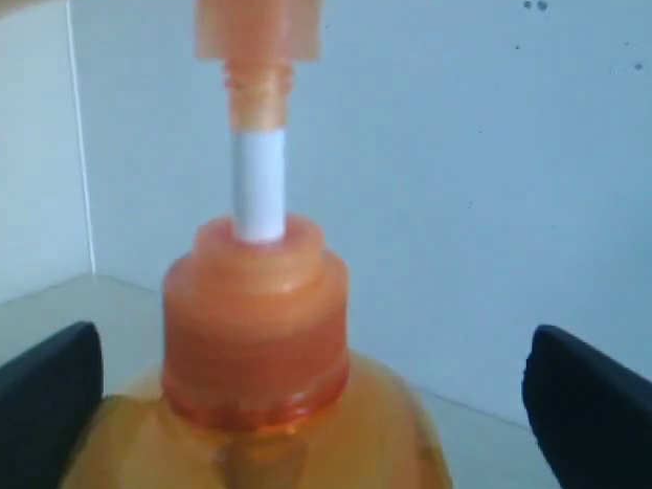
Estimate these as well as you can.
In this photo, of the point at (624, 265) and the point at (299, 209), the more distant one is the point at (299, 209).
Comparing the point at (336, 151) and the point at (8, 327), the smaller distance from the camera belongs to the point at (336, 151).
The distance from the point at (455, 143) to the point at (634, 110) is 11.2 cm.
The point at (634, 110) has a depth from the camera of 31.4 cm.
